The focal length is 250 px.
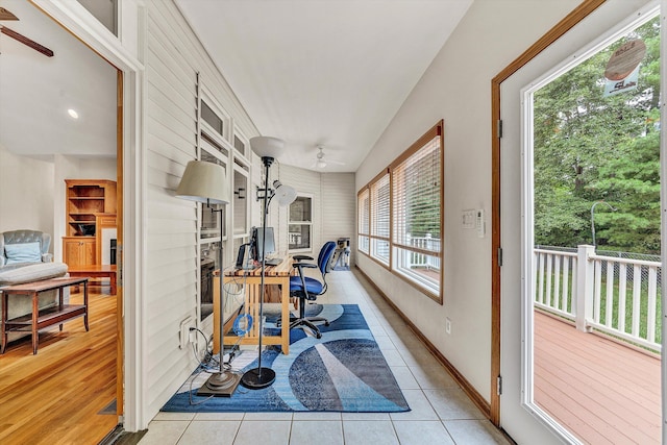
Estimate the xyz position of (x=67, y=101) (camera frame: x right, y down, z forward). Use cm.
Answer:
(-356, -162, 336)

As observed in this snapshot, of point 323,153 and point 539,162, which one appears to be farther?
point 323,153

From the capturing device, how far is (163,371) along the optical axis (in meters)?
1.69

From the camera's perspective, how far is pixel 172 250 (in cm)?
181

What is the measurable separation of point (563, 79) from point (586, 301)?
1.31 meters

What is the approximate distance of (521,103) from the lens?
138 cm

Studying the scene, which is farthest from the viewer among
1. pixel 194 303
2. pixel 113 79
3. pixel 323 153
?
pixel 323 153

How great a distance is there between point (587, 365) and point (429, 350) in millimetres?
1191

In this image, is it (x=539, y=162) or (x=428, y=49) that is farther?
(x=428, y=49)

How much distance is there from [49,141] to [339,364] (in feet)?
19.6

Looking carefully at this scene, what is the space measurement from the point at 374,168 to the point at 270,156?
11.2 ft

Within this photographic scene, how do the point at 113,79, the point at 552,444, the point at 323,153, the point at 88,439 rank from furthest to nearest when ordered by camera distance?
the point at 323,153 > the point at 113,79 > the point at 88,439 > the point at 552,444

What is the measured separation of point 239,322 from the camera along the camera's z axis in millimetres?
2533

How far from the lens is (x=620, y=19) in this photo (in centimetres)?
94

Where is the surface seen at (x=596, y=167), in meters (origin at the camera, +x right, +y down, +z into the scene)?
(1.15, -0.24, 1.10)

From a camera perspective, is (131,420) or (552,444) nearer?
(552,444)

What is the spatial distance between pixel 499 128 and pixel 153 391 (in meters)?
2.71

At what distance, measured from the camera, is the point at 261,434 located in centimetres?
147

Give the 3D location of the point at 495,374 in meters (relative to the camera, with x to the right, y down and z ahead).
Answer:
(0.99, 0.93, 1.54)

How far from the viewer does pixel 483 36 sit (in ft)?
5.55

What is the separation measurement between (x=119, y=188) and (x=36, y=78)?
9.72ft

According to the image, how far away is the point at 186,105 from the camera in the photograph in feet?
6.64

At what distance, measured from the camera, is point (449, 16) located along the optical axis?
1.89 meters
